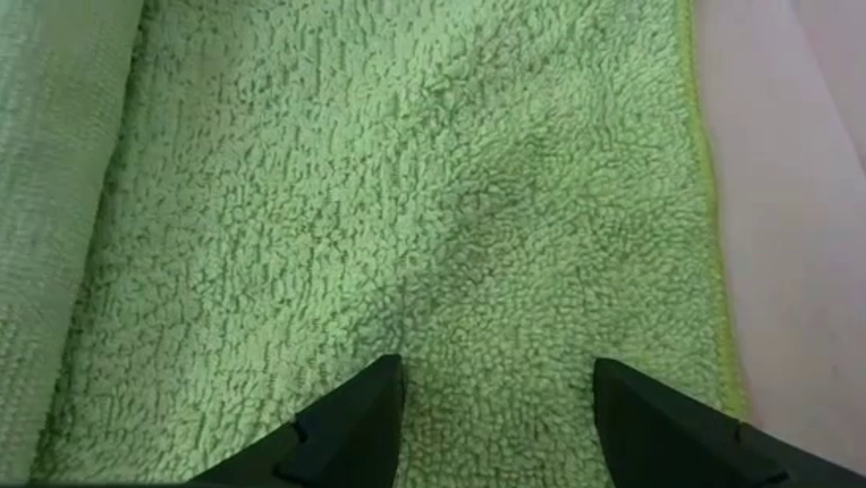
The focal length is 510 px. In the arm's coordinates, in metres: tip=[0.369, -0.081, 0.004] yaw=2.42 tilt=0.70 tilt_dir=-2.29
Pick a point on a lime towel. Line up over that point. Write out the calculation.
Lime towel: at (494, 317)
Going straight down, the gripper lands at: (499, 380)
Offset right in the picture ≈ 0.000 m
Offset up in the picture ≈ 0.013 m
Picture right, in the arm's axes = (cos(yaw), sin(yaw)) = (cos(2.42), sin(2.42)) = (-0.751, 0.661)
Picture up, in the arm's axes = (-sin(yaw), cos(yaw)) = (-0.661, -0.751)
Move = offset right × picture right + offset up × picture up = 0.000 × (-0.751, 0.661) + 0.013 × (-0.661, -0.751) = (-0.009, -0.010) m
New position = tip + move = (0.369, -0.081) + (-0.009, -0.010) = (0.360, -0.091) m
Distance to move = √((-0.009)² + (-0.010)²) = 0.013 m
Lined up before moving (within 0.02 m)? 0.013 < 0.02, so yes
